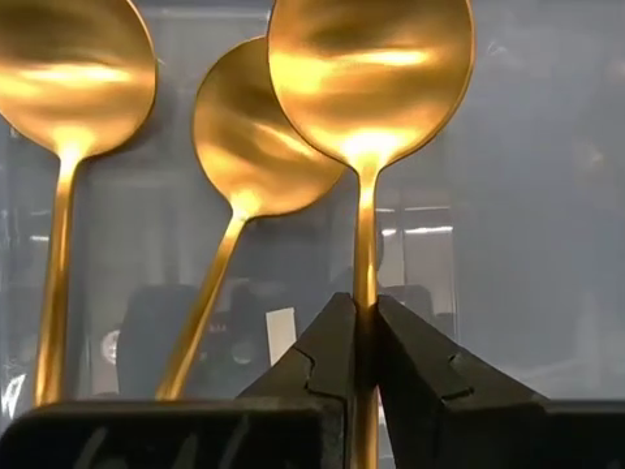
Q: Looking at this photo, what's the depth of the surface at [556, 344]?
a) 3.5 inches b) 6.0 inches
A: b
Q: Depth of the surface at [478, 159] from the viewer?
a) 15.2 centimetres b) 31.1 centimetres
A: a
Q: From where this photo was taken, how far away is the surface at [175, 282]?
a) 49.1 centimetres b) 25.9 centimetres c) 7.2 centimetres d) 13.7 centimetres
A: d
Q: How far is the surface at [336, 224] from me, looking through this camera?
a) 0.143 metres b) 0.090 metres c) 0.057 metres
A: a
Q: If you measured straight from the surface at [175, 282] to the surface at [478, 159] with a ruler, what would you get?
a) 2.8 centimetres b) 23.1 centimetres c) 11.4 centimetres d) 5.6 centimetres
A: c
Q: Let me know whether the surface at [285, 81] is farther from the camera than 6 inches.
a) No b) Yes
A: a
